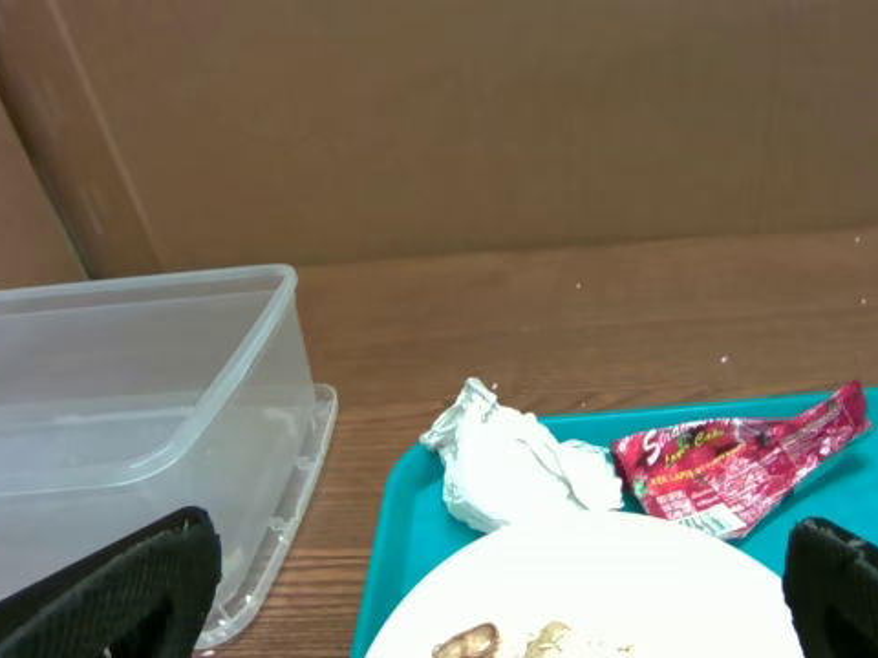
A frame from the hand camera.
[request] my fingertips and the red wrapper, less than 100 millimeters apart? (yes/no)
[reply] no
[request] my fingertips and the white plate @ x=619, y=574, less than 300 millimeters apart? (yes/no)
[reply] yes
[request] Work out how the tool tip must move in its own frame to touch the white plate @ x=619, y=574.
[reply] right: 50 millimeters, down: 135 millimeters, forward: 113 millimeters
